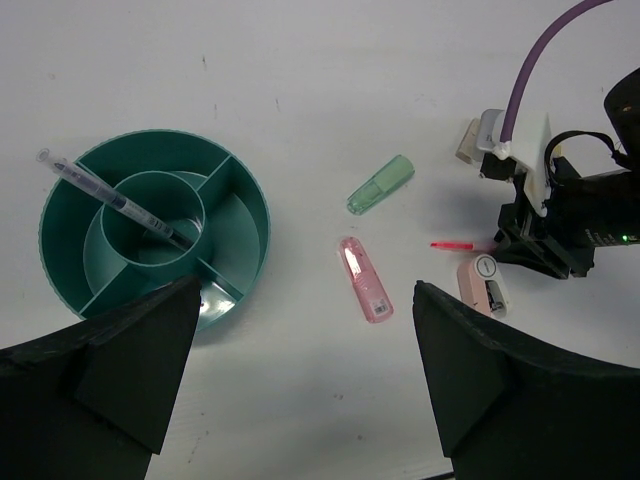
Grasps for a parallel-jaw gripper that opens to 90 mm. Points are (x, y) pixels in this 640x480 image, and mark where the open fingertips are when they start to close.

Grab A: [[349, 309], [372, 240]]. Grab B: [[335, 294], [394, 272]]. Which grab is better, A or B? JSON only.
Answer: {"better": "B", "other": "slips"}

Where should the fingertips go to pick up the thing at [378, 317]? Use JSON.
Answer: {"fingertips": [[342, 289], [384, 270]]}

